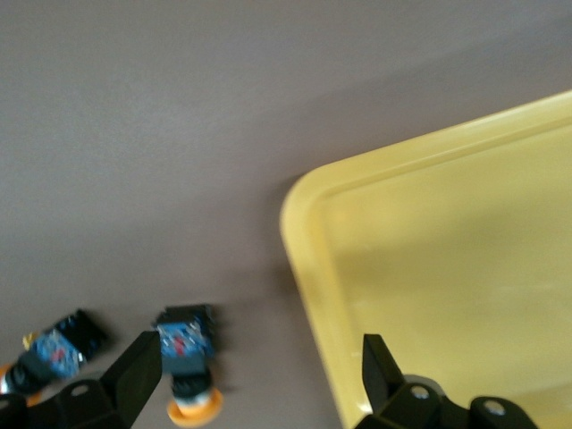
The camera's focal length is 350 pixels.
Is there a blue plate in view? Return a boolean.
false

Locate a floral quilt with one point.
I can't answer that: there isn't a floral quilt in the photo.

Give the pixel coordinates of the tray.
446,268

